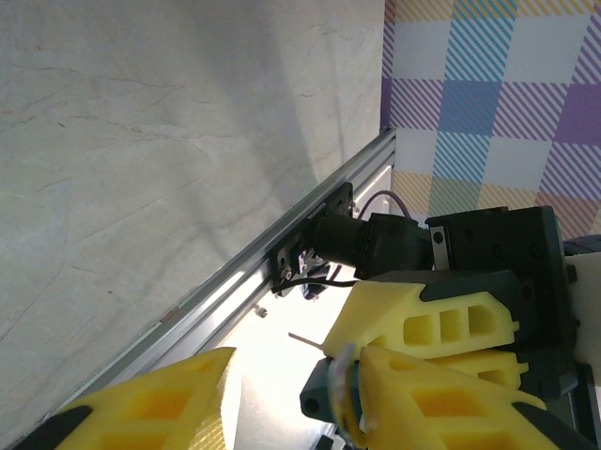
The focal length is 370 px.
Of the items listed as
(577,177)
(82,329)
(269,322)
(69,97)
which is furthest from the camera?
(577,177)

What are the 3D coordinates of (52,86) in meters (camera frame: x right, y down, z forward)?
(-0.126, -0.072, 0.189)

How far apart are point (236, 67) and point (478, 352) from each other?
267mm

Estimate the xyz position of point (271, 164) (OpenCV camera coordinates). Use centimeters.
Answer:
(-2.3, -6.2, 37.2)

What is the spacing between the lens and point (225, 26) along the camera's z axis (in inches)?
10.98

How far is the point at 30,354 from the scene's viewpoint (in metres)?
0.210

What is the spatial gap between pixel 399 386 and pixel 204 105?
0.851 feet

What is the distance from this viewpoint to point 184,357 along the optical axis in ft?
1.066

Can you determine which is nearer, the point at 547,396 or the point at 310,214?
the point at 547,396

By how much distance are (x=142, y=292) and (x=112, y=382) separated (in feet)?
0.221

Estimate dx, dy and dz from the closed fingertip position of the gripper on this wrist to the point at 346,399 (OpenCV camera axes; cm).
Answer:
(1.4, 1.4, 1.2)

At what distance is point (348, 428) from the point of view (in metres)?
0.100

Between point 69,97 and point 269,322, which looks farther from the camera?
point 269,322

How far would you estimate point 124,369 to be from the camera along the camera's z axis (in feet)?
0.887

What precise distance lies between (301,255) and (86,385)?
256 mm

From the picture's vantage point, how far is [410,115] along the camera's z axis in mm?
665

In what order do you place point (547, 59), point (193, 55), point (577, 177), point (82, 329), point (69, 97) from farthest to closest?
1. point (577, 177)
2. point (547, 59)
3. point (193, 55)
4. point (82, 329)
5. point (69, 97)

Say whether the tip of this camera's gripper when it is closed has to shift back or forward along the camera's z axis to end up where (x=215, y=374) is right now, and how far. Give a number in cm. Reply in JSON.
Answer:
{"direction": "back", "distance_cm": 1.9}

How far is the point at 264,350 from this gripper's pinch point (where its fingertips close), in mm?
375

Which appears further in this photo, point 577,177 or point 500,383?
point 577,177

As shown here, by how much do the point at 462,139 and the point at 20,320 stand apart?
0.657 m

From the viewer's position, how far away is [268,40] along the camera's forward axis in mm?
324

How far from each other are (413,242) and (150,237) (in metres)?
0.267

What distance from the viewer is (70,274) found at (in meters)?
0.219

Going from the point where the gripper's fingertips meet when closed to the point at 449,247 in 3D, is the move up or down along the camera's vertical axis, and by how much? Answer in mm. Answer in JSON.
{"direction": "up", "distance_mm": 25}

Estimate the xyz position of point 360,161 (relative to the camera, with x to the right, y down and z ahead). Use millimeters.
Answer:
(100, -100, 569)

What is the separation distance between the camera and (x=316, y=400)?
0.357 ft
